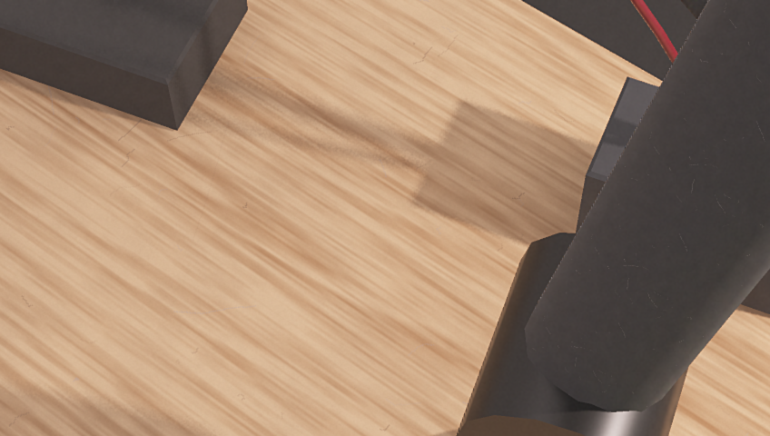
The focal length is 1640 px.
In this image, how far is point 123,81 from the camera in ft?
2.968

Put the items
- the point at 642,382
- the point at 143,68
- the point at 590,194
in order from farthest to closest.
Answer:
the point at 143,68
the point at 590,194
the point at 642,382

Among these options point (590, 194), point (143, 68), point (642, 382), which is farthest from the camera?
point (143, 68)

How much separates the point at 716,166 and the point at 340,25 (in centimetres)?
53.1

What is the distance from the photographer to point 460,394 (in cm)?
84.2

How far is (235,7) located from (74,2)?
0.093m

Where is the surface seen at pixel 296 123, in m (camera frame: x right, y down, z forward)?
(-0.050, -0.054, 0.931)

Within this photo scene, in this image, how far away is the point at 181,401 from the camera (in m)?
0.841

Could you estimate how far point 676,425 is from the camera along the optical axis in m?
0.831

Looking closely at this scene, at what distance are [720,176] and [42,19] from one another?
0.542 meters

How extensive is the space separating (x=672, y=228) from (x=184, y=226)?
44.8 cm

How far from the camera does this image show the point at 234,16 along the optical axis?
953 millimetres

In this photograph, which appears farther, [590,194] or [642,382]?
[590,194]

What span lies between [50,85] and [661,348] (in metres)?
0.498

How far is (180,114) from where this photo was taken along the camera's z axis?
3.026 ft

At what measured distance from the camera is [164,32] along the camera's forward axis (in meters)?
0.905

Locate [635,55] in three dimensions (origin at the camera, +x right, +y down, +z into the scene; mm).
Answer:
(299, -194, 1954)

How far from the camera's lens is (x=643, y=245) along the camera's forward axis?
50.9cm

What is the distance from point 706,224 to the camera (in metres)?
0.481

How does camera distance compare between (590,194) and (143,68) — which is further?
(143,68)

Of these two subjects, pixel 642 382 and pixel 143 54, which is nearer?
pixel 642 382

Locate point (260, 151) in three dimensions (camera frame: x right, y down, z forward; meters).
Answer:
(-0.070, -0.038, 0.921)

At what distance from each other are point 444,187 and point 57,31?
0.231m
